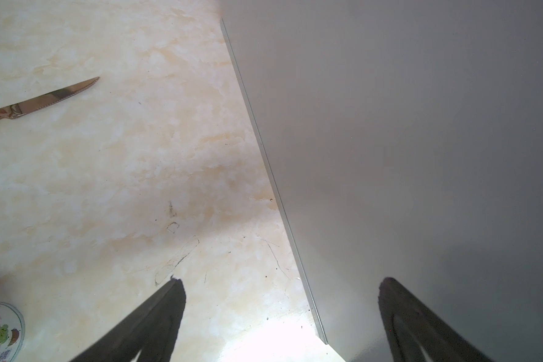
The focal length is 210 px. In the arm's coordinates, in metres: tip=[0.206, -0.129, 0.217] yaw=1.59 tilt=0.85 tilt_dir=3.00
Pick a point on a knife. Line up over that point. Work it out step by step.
Knife: at (38, 101)
Going straight down, the gripper lands at: (251, 271)
Offset right in the image ≈ -0.315 m
Offset up in the image ≈ 0.216 m
Image right, in the arm's axes = (cos(yaw), sin(yaw)) = (cos(1.59), sin(1.59)) = (-0.019, 1.000)
Image up, in the arm's axes = (-sin(yaw), cos(yaw)) = (-1.000, -0.019)
Move = offset right × image right + offset up × image up = -0.315 × (-0.019, 1.000) + 0.216 × (-1.000, -0.019) = (-0.210, -0.319) m
New position = tip + move = (0.206, -0.129) + (-0.210, -0.319) = (-0.004, -0.448) m
Distance to move = √((-0.210)² + (-0.319)²) = 0.382 m
Already lined up (within 0.02 m)? 0.382 ≥ 0.02, so no
